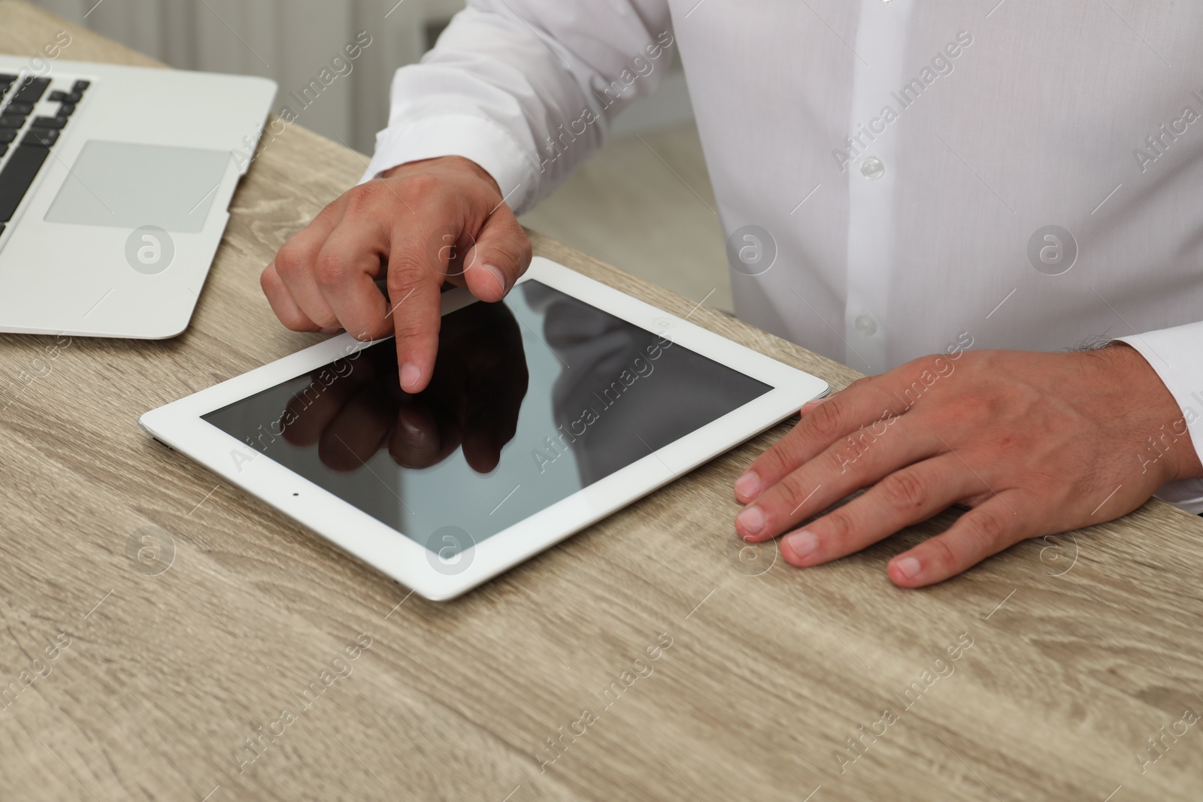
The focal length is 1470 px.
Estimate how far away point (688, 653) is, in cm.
53.4
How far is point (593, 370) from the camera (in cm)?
65.7
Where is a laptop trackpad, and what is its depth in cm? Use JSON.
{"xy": [140, 186], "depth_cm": 78.4}
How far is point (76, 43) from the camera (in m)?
0.95
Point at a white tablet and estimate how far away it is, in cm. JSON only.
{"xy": [487, 427], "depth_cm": 62.2}
